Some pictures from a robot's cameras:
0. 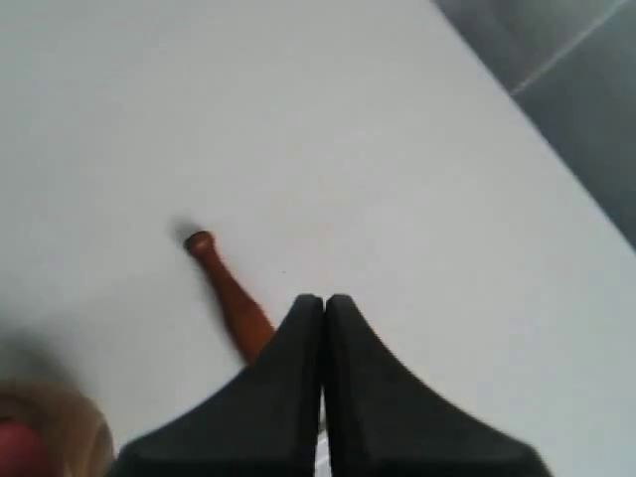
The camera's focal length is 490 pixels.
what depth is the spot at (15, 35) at 42.5cm or so.
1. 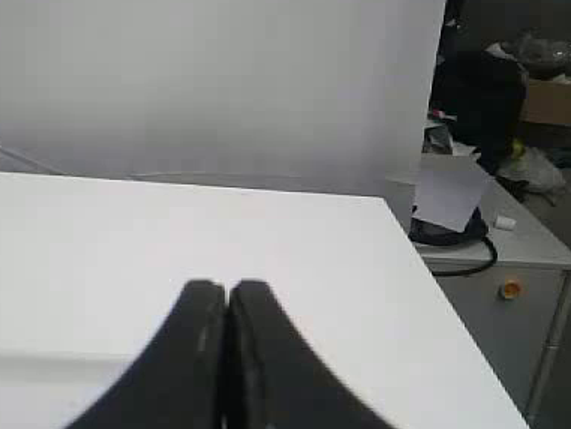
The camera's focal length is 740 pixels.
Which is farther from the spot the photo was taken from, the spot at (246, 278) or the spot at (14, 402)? The spot at (246, 278) is further.
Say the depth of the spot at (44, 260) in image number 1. Estimated at 55.2cm.
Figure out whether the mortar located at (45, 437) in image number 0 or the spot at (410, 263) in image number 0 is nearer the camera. Pretty sure it's the mortar located at (45, 437) in image number 0.
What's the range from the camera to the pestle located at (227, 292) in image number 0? Around 38.2cm.
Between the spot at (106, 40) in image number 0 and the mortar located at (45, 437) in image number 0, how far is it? 33.4cm
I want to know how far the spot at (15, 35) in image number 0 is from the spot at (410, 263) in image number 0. Straight line: 39.2cm.
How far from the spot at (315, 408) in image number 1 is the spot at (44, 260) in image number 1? About 50.8cm, straight-line.
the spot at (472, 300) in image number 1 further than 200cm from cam No
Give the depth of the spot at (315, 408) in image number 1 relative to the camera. About 8.0cm from the camera.
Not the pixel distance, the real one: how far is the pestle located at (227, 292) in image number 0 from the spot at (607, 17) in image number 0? Around 44.3cm.
